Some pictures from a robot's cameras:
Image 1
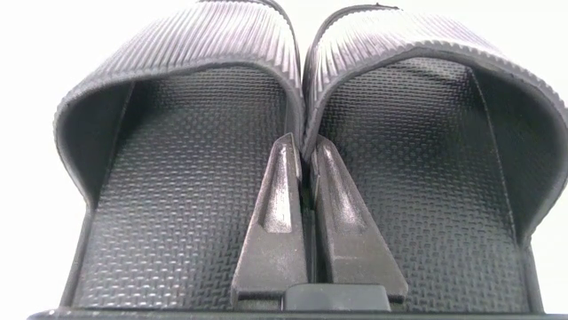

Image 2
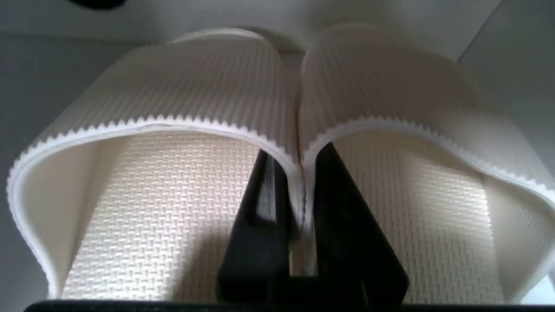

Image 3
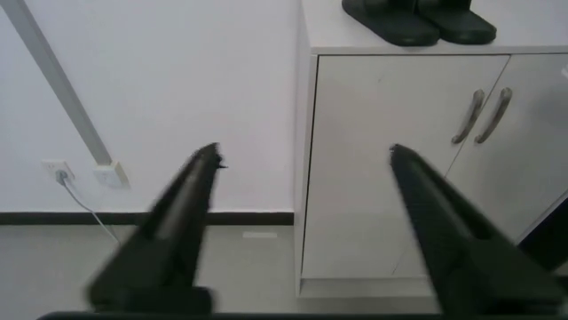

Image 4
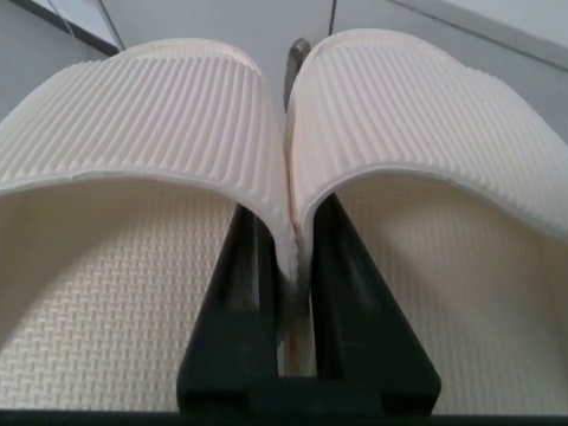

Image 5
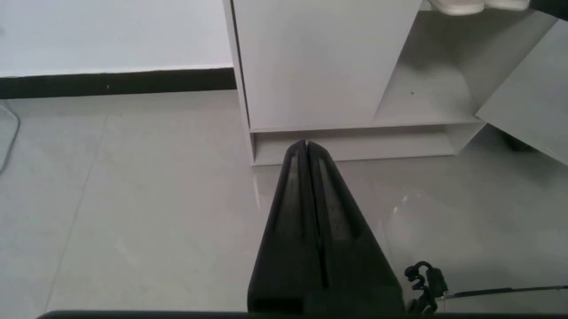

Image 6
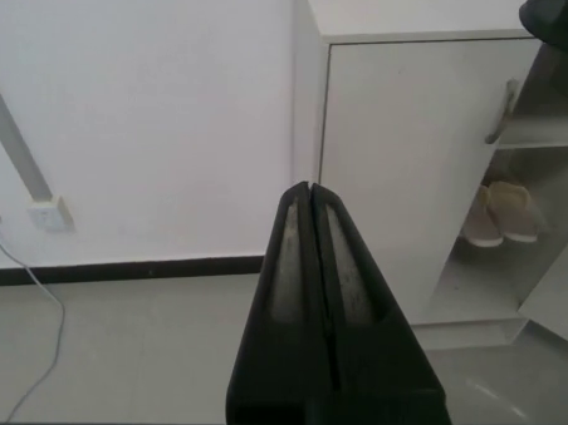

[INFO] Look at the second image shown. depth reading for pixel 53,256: 101 millimetres.
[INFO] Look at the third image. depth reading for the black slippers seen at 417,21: 416 millimetres.
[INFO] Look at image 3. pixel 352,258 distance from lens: 768 millimetres.
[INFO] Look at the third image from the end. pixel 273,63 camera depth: 341 millimetres.
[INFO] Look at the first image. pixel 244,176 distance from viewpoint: 115 millimetres.
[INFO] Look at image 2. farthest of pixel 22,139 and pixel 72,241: Pixel 22,139.
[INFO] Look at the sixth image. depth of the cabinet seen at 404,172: 637 millimetres.
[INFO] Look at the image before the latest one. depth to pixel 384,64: 498 millimetres.
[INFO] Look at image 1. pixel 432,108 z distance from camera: 128 millimetres.
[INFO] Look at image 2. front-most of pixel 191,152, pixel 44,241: Pixel 44,241.
